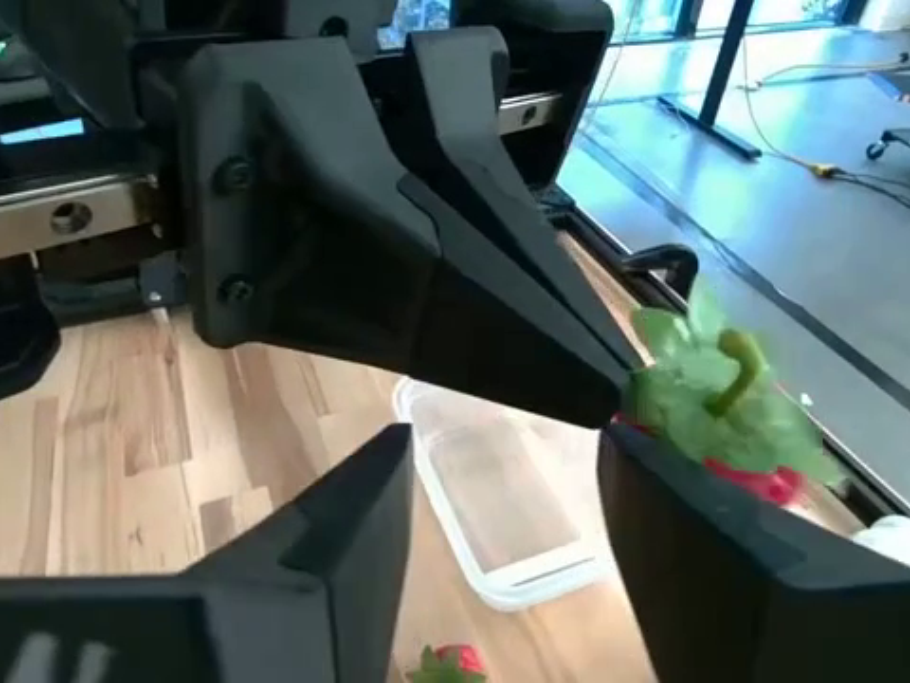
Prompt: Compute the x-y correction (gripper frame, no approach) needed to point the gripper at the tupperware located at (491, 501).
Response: right: 11 mm / down: 188 mm

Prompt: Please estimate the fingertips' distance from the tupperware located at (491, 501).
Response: 316 mm

